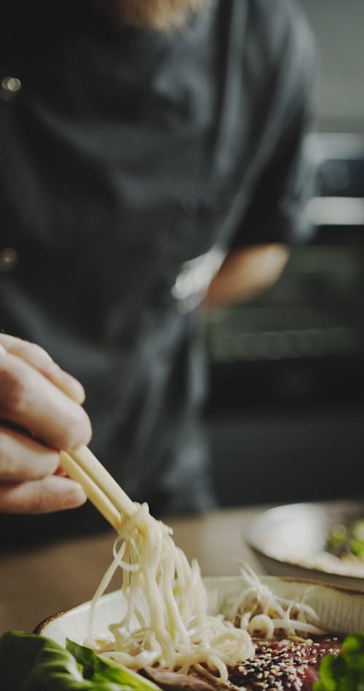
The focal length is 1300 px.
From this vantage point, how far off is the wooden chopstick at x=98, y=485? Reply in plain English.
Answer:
Roughly 79.6 centimeters from the viewpoint.
